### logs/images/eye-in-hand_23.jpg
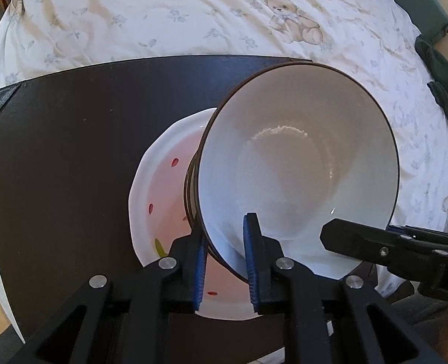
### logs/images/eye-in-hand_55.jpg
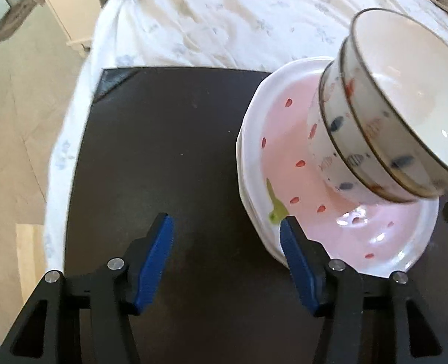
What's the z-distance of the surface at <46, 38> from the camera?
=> roughly 807 mm
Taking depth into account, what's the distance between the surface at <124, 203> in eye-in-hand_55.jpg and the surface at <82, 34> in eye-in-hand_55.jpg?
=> roughly 838 mm
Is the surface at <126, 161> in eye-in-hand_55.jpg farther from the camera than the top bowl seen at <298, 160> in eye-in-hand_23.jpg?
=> yep
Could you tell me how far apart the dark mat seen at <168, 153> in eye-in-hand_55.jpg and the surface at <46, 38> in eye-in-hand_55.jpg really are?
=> roughly 1356 mm
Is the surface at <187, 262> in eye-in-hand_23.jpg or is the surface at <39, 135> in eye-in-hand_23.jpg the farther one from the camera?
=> the surface at <39, 135> in eye-in-hand_23.jpg
